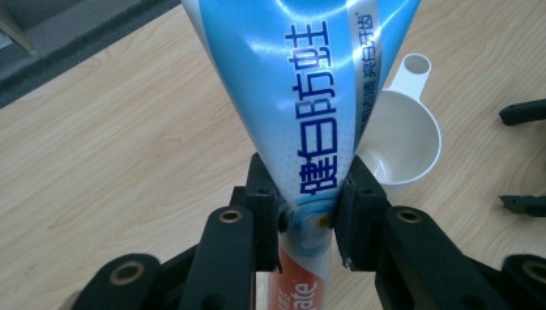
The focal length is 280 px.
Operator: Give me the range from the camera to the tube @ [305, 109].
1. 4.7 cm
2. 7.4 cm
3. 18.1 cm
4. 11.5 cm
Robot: 2
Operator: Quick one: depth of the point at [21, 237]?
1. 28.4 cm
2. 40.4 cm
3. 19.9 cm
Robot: 1
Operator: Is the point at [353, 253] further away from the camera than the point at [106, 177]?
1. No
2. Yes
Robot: 1
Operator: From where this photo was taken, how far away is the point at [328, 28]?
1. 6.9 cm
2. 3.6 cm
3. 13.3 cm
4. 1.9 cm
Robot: 1
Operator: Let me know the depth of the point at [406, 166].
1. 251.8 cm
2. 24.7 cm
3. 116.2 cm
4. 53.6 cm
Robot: 2
